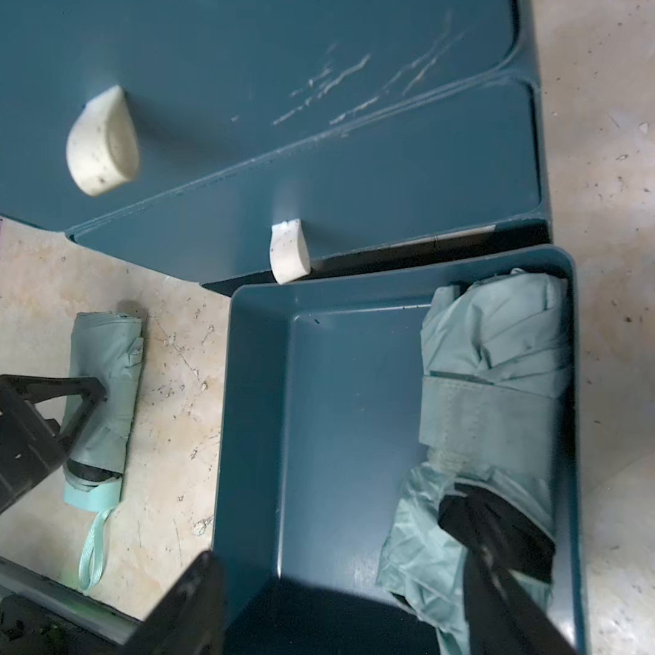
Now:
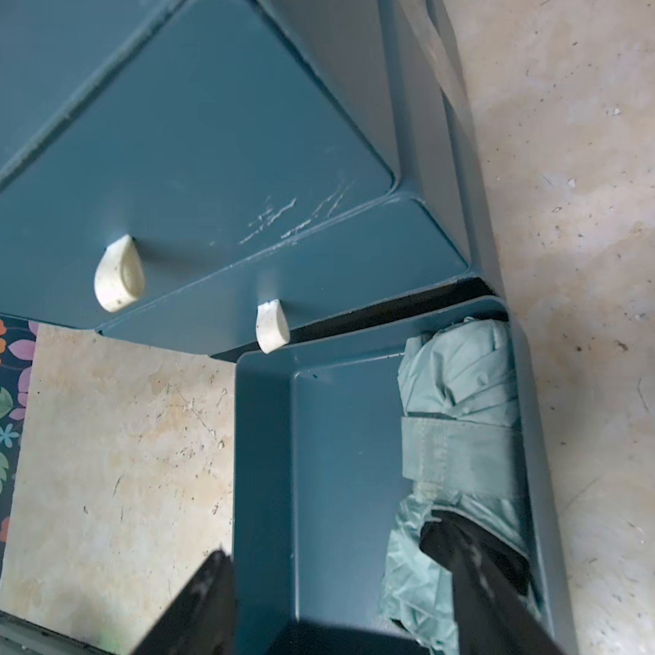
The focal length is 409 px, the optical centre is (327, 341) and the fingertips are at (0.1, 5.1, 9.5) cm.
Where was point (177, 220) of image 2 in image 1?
[192, 74]
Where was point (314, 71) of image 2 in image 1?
out of view
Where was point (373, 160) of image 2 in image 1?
[503, 0]
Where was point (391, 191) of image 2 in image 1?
[502, 64]
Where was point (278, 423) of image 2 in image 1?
[273, 369]
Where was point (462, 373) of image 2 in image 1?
[504, 333]
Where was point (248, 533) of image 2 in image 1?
[232, 484]
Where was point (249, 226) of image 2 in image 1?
[293, 95]
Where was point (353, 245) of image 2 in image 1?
[423, 152]
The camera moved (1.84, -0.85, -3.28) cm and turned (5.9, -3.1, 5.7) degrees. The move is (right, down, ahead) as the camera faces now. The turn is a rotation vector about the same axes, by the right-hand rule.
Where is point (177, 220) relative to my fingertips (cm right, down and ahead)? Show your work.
In image 1: (192, 74)
Lens distortion: small
Without the rotation = (192, 74) rotated by (-5.9, 3.1, -5.7) degrees = (201, 147)
Shift in y = 147 - 220 = -73 px
Pixels from centre = 147 - 341 = -194 px
Depth = (focal length * move down - pixels from centre * move ahead) / shift = (409 * (-0.85) - (-194) * (-3.28)) / (-73) = (-347.65 - 636.32) / (-73) = -983.97 / (-73) = 13.5 cm
Right of the camera ~ -5.0 cm
Down from the camera ~ -3.7 cm
Offset = (right, down, depth) - fingertips = (-5.0, -3.7, 13.5) - (0.1, 5.1, 9.5) = (-5.1, -8.8, 4.0) cm
Between the fingers? no
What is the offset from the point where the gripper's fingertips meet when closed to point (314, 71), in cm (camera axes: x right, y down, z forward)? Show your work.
In image 1: out of view, so can't triangulate
Depth ~ 8.5 cm
Right of the camera ~ -0.3 cm
Down from the camera ~ -5.2 cm
Offset = (right, down, depth) - fingertips = (-0.3, -5.2, 8.5) - (0.1, 5.1, 9.5) = (-0.4, -10.3, -1.0) cm
Between the fingers? no
